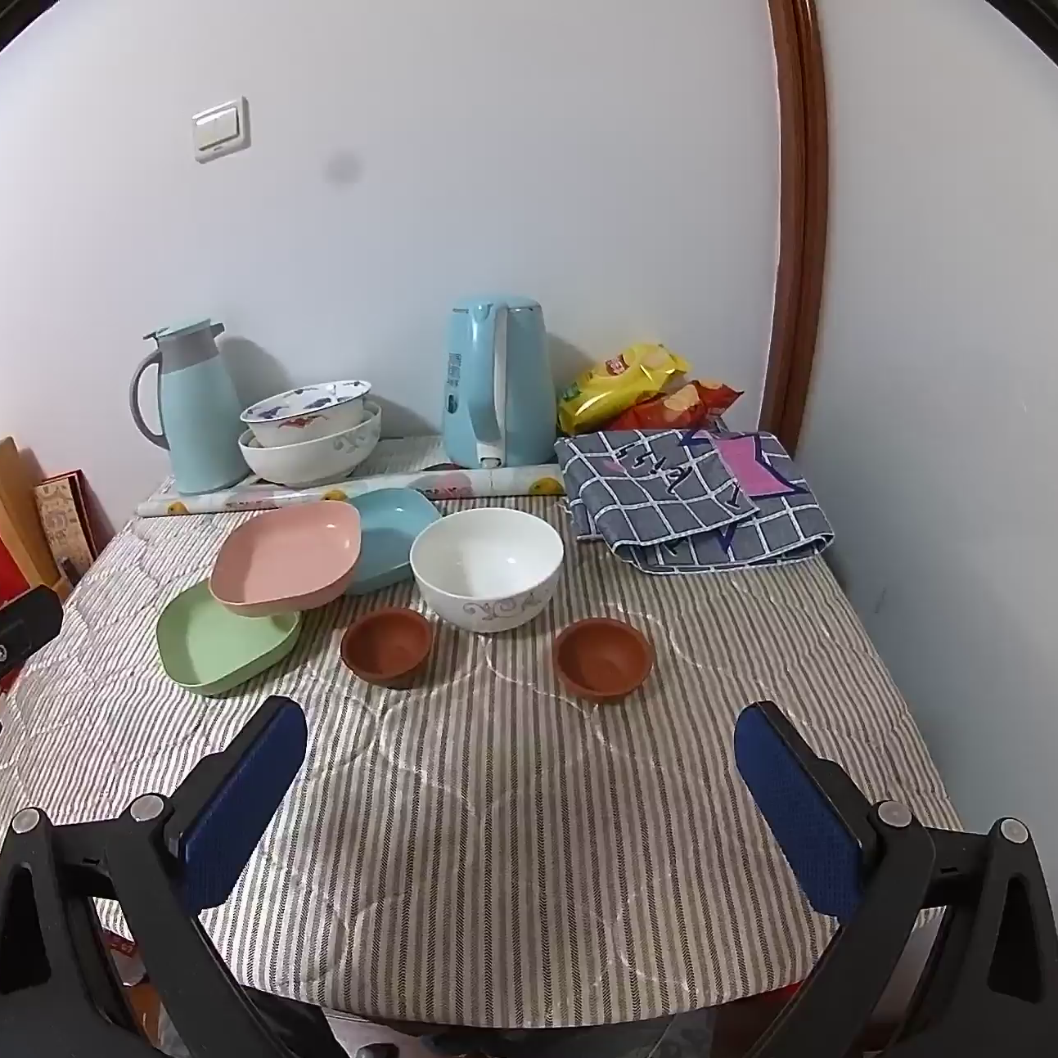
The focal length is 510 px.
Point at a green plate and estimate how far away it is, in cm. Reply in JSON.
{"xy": [209, 648], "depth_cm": 39.5}
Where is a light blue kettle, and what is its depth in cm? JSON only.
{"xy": [500, 404], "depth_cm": 54.7}
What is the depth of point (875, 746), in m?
0.30
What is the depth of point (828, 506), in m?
0.63
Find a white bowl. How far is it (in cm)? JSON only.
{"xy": [486, 570], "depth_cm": 44.9}
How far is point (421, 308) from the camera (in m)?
0.62
